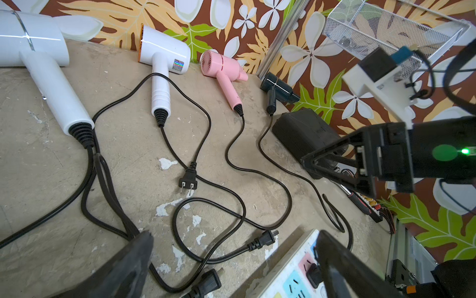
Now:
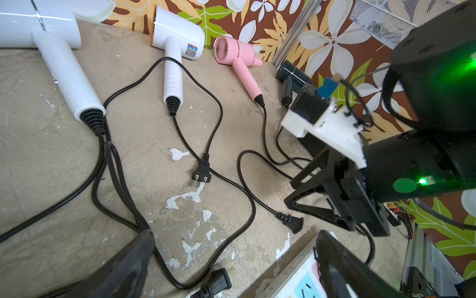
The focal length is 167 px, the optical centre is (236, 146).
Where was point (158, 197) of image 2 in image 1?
[147, 205]
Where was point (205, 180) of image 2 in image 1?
[192, 187]
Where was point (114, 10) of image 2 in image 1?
[102, 29]
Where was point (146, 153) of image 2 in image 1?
[135, 164]
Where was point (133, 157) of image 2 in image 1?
[122, 168]
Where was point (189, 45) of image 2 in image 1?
[175, 61]
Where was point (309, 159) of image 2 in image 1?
[294, 164]
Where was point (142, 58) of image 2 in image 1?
[130, 73]
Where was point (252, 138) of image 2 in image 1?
[238, 146]
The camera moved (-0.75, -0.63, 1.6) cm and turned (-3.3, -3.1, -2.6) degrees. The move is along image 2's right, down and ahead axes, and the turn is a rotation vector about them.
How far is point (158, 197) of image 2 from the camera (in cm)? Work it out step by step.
Match in image 1: (147, 205)
Lens distortion: small
With the camera's turn undone = (147, 205) rotated by (3.3, 3.1, 2.6) degrees = (157, 189)
Disparity in y = 189 - 197 = -8 px, too small to triangulate
Estimated depth ~ 21.4 cm
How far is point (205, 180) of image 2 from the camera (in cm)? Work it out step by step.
Match in image 1: (192, 187)
Lens distortion: small
With the camera's turn undone = (192, 187) rotated by (3.3, 3.1, 2.6) degrees = (200, 175)
Disparity in x = 200 - 205 = -5 px, too small to triangulate
Estimated depth ~ 24.6 cm
